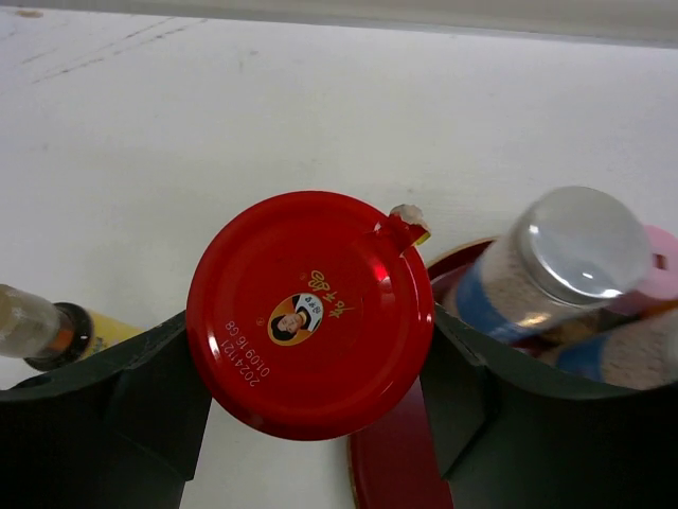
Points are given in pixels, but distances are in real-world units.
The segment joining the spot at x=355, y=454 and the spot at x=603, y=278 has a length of 0.189 m.
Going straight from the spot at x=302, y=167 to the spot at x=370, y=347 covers 0.296 m.
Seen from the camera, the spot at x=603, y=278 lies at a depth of 0.183 m.
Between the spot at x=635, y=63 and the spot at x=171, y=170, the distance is 0.491 m.
